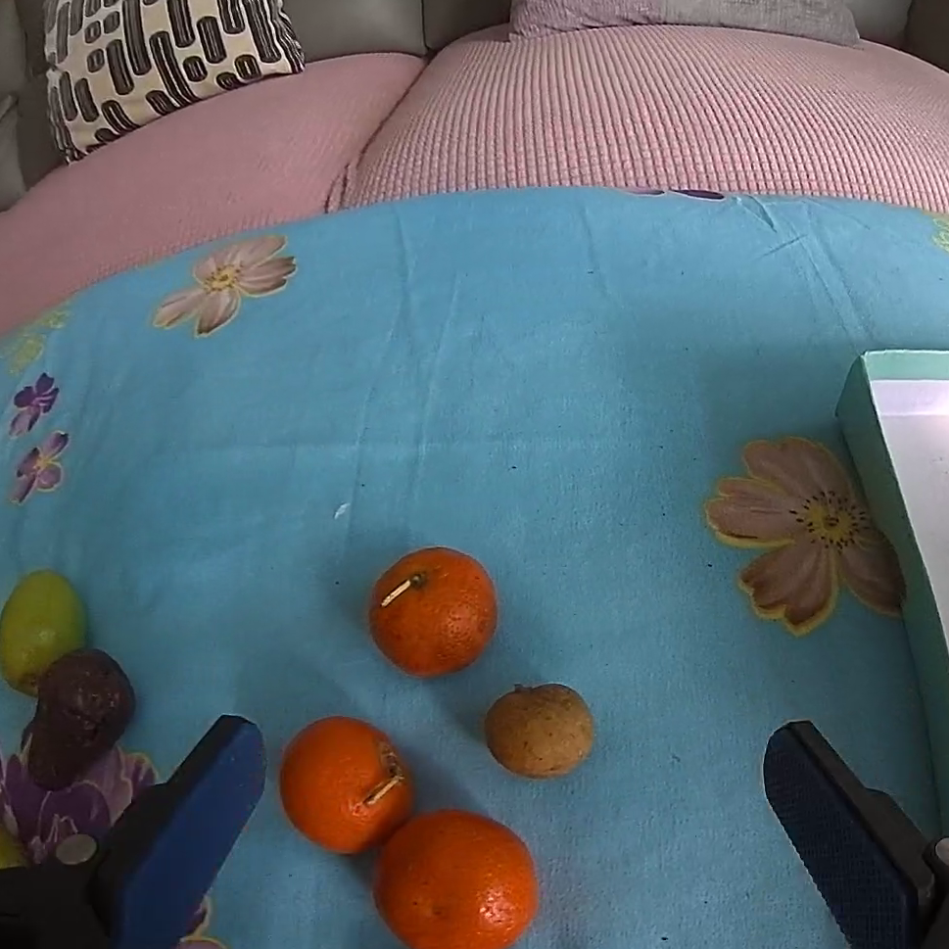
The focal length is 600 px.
(1) If we want the small round brown fruit near (535, 728) and the green fruit near (45, 613) less likely to touch, which way should the small round brown fruit near (535, 728) be nudged sideways in the picture, right or left?
Solution: right
(2) A robot computes the horizontal offset from the green fruit near (45, 613) to the small round brown fruit near (535, 728) in image pixels, with x increasing rightward. Is that offset positive or negative?
Solution: positive
